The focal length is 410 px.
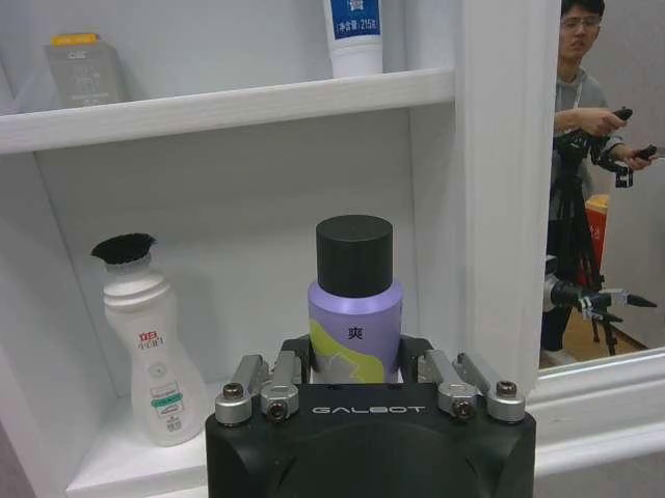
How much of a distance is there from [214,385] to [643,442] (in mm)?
320

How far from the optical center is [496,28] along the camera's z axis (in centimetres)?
19.2

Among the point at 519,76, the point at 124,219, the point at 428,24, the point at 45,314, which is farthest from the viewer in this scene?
the point at 124,219

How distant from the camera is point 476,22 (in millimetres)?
191

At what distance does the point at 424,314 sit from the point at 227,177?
194 millimetres

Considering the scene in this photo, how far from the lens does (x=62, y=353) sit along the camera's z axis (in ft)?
0.900

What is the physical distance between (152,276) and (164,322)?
0.030 metres

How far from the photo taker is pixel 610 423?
0.899 feet

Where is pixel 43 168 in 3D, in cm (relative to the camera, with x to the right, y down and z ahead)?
(-20.4, -6.1, 28.3)

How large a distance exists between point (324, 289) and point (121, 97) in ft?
0.587

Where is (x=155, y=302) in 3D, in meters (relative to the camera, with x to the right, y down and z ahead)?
(-0.111, 0.029, 0.252)

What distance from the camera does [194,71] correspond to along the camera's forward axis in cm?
27.3

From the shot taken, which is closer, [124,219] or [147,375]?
[147,375]

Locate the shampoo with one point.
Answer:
(355, 311)

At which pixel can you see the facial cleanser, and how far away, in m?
(355, 36), 0.244 m

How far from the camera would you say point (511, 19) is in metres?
0.191

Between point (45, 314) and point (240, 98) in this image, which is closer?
point (240, 98)

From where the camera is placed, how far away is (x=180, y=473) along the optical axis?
26.7cm

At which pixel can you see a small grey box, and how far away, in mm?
(82, 68), 239 mm

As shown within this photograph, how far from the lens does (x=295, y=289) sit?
340mm
